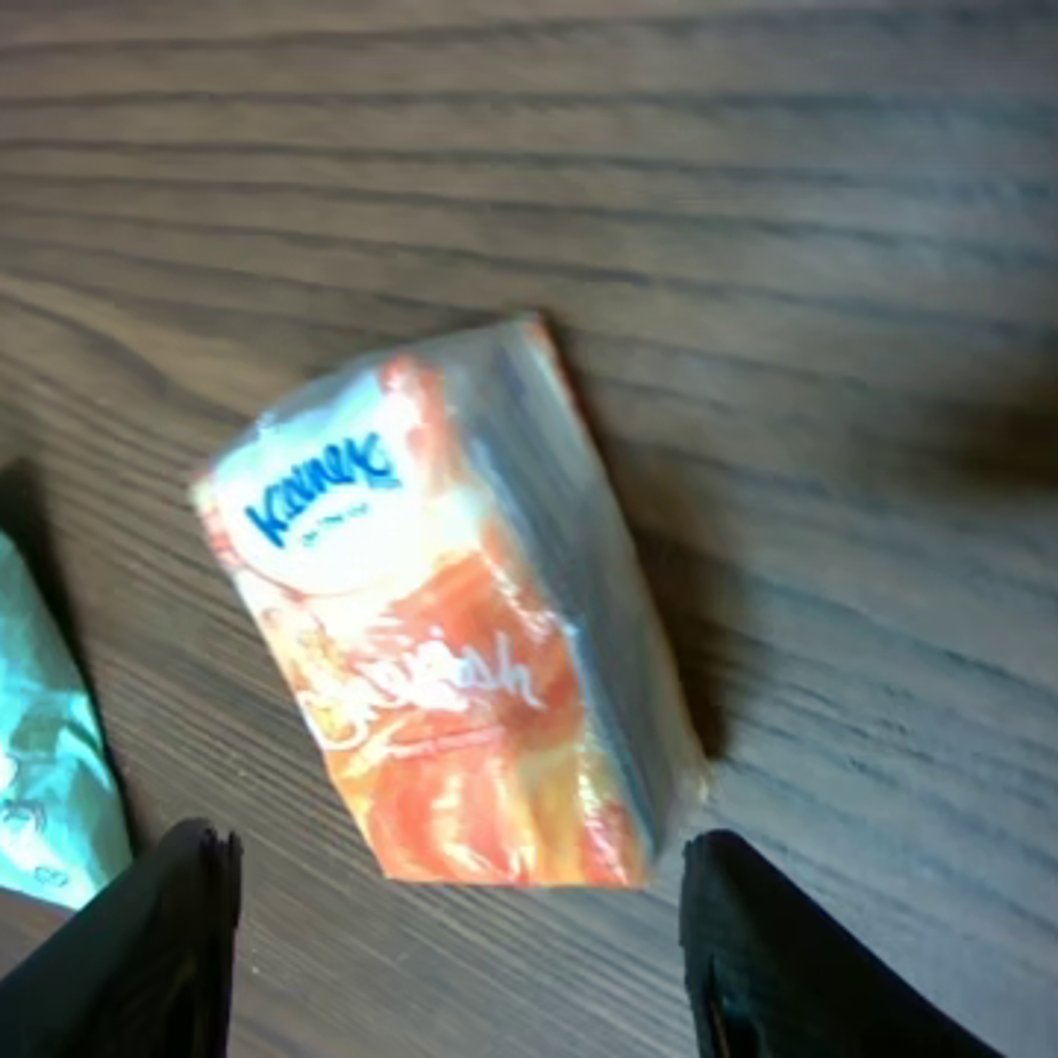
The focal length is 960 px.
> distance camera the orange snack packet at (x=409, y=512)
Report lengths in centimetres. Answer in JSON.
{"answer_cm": 11.7}
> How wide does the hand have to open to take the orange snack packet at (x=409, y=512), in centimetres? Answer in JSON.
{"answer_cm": 5.3}
